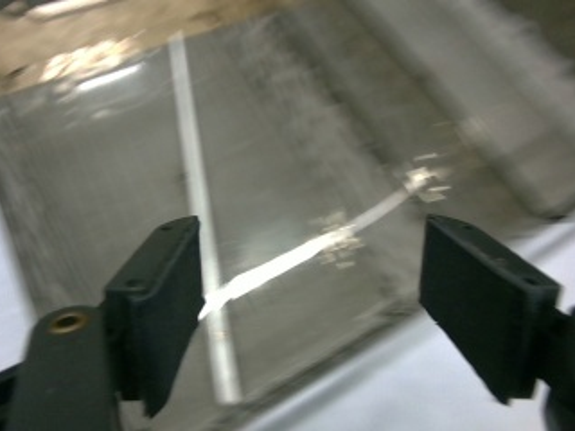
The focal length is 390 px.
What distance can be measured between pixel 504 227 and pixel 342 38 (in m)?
0.181

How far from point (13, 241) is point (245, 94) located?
0.175 meters

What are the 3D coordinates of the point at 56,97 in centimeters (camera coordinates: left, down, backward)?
(15.1, -7.7, -25.1)

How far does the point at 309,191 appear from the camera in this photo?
0.802 ft

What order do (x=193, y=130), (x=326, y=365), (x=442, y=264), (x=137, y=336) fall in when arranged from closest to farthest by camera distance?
(x=137, y=336), (x=442, y=264), (x=326, y=365), (x=193, y=130)

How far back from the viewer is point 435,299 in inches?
3.77

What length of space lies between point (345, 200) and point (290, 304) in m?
0.075

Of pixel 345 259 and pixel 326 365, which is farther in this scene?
pixel 345 259

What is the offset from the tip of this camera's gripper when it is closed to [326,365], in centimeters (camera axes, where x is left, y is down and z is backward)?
(-1.2, 7.2, -9.2)

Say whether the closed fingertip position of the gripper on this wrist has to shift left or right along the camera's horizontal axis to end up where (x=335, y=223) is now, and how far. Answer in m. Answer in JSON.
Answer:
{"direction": "right", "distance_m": 0.021}

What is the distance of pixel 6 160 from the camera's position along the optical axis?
0.571ft

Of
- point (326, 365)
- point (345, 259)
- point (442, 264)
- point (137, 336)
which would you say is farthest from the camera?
point (345, 259)

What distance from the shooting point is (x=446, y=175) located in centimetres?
26.2

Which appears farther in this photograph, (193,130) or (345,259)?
(193,130)

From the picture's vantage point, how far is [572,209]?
0.264 meters

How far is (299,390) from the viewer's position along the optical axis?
0.654 feet

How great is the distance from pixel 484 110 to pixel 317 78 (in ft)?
0.413

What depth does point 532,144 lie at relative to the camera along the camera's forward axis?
0.924 feet

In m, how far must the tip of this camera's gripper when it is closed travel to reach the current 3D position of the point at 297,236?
0.118

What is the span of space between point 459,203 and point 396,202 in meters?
0.042

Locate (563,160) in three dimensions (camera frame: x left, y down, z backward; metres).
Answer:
(-0.197, -0.039, -0.279)

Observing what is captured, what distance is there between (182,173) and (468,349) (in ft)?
0.637

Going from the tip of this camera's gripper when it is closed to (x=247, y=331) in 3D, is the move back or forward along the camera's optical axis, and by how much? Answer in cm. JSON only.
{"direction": "forward", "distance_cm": 9.3}

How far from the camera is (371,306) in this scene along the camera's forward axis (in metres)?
0.221

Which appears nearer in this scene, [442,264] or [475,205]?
[442,264]

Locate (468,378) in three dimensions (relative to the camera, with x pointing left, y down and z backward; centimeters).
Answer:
(-9.9, 8.9, -21.3)

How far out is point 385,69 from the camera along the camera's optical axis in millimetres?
293
